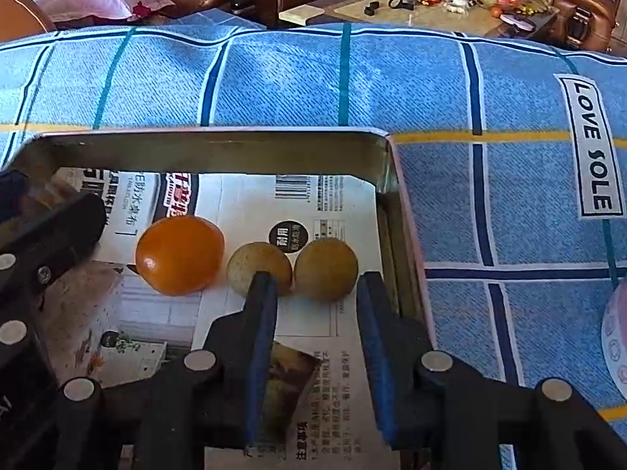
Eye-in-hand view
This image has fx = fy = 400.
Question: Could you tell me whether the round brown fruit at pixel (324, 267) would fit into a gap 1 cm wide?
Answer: no

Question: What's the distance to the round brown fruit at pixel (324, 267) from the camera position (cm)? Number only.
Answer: 15.9

